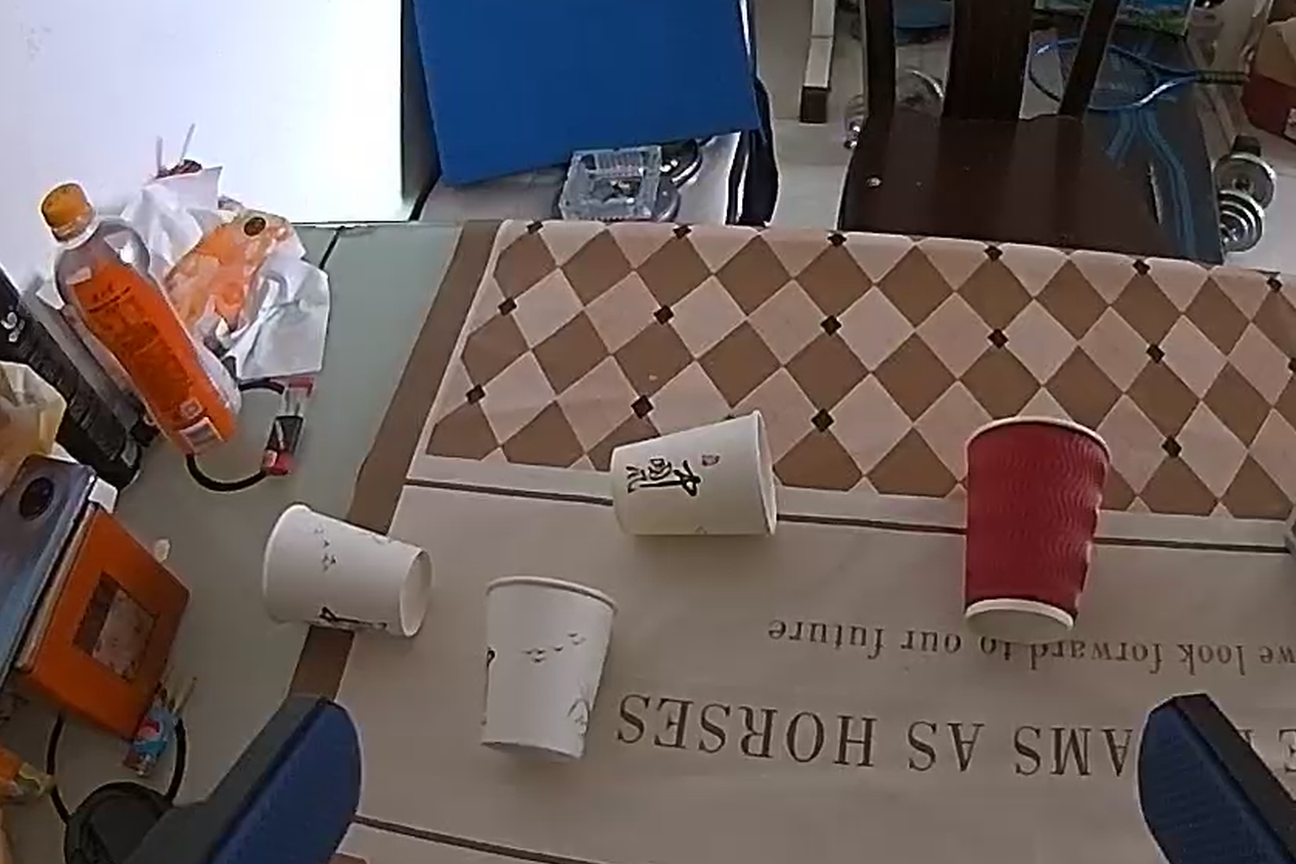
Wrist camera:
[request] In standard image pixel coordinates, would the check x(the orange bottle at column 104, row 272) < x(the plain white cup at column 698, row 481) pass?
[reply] Yes.
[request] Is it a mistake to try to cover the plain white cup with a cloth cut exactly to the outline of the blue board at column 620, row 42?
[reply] No.
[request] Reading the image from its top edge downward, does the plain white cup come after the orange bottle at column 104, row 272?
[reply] Yes.
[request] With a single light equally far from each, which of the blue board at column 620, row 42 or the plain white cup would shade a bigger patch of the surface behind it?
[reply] The blue board.
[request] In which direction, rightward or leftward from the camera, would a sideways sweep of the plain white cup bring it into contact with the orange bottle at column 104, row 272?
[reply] Leftward.
